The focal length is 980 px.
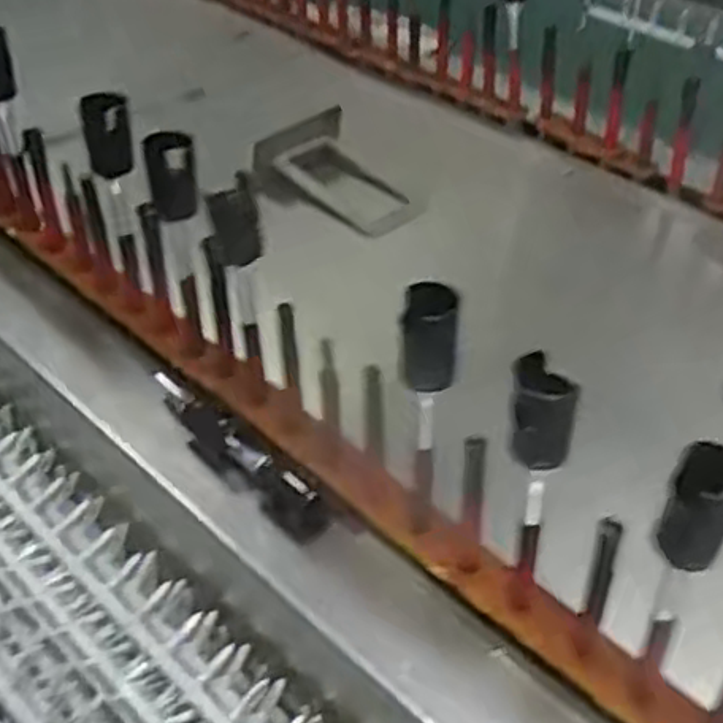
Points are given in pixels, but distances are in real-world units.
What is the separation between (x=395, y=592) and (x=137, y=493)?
0.896 feet

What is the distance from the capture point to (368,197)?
1219 millimetres

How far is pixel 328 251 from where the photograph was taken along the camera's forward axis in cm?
119.2

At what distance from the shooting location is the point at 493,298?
1227 millimetres

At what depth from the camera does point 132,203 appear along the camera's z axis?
0.90 m

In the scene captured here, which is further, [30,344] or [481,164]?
[481,164]

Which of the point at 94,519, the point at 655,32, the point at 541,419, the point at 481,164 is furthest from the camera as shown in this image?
the point at 655,32

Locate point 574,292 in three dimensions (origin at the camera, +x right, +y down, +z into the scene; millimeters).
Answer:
(264, -85, 1201)

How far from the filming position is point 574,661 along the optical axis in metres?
0.69

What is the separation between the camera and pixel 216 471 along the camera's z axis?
2.875 feet

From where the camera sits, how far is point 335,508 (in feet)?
2.75

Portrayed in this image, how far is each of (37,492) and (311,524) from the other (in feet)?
1.11

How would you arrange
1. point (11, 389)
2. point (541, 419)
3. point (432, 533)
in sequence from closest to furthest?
point (541, 419)
point (432, 533)
point (11, 389)

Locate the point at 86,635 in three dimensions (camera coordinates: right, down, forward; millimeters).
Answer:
(-238, 237, 879)

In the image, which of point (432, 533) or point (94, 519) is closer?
point (432, 533)

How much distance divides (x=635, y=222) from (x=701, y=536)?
2.494 ft

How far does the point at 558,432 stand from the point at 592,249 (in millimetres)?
685

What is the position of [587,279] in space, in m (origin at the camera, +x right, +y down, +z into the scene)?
(0.282, -0.102, 1.210)

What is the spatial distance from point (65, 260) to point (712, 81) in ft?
3.36

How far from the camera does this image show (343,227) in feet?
3.89

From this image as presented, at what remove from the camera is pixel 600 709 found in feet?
2.20

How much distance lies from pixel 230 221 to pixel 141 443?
0.26 metres

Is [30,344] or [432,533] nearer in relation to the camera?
[432,533]
